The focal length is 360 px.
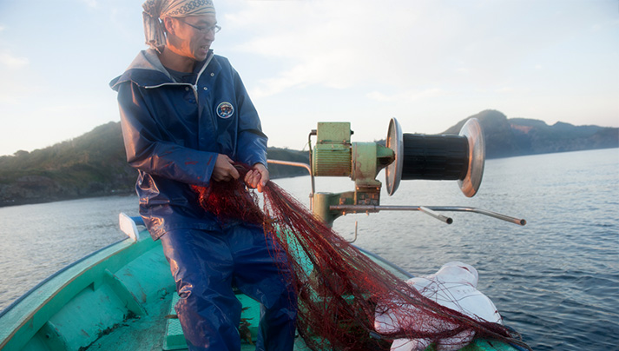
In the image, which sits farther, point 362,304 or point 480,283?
point 480,283

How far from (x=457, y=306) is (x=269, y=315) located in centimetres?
116

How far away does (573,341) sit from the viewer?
19.9 feet

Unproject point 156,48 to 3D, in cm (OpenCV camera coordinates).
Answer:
(-102, -85, 242)

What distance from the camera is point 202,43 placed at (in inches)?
92.1

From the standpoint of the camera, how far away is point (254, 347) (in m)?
2.81

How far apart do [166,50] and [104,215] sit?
33786mm

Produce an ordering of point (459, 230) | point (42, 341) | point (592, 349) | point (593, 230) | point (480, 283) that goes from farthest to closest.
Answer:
point (459, 230) > point (593, 230) > point (480, 283) > point (592, 349) > point (42, 341)

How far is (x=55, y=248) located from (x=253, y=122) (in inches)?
861

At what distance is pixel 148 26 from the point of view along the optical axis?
240cm

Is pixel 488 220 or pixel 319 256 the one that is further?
pixel 488 220

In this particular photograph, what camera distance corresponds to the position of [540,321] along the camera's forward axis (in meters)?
6.87

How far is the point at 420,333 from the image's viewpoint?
211cm

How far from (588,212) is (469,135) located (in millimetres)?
19949

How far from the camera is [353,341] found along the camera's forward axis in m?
2.49

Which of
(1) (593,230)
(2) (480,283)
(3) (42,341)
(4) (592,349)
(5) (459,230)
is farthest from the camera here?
(5) (459,230)

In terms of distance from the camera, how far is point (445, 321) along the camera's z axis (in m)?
2.11

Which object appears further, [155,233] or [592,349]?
[592,349]

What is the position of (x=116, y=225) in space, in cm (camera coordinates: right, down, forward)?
(-1381, 358, 2600)

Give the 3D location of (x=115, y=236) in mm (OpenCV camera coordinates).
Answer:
(-11478, 3629, 21516)

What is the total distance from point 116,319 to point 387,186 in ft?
9.22

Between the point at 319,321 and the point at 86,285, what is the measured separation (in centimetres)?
231

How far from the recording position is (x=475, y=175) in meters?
3.17
